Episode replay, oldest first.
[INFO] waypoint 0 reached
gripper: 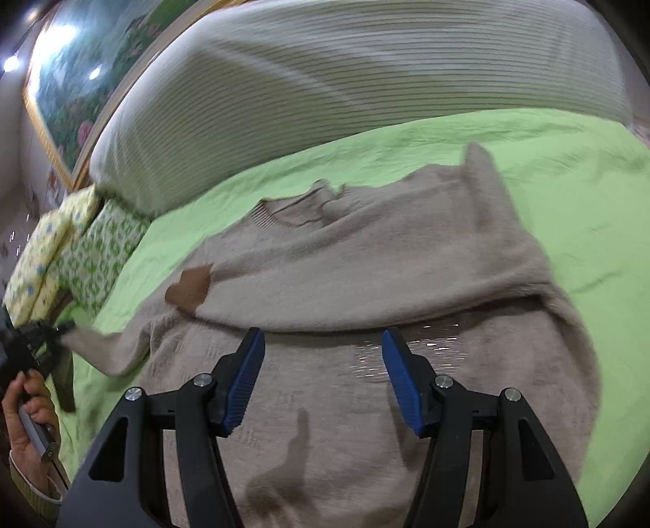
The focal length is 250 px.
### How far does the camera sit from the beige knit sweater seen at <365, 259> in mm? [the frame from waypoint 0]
218 millimeters

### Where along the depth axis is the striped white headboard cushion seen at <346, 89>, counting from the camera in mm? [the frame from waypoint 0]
290 millimeters

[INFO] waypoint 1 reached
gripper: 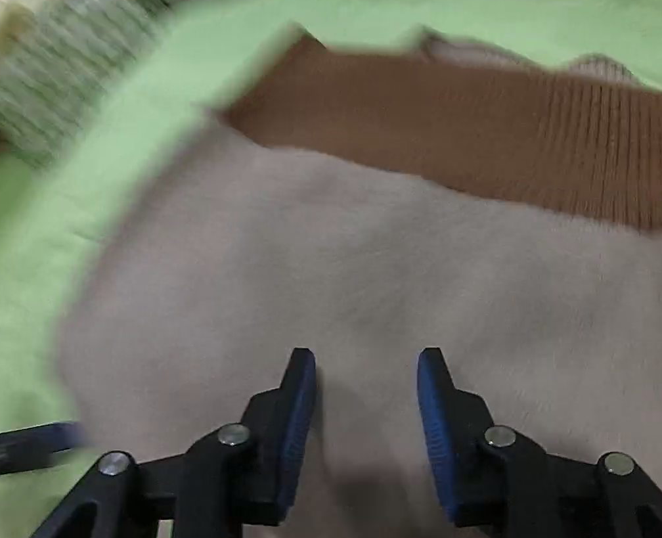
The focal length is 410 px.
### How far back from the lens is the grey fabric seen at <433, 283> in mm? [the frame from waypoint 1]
131 millimeters

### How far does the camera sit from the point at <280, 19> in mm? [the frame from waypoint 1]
289 millimeters

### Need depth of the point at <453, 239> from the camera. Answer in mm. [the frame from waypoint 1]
135 millimeters

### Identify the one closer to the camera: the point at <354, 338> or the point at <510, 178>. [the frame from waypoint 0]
the point at <354, 338>

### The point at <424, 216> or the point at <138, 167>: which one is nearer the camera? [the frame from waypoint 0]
the point at <424, 216>

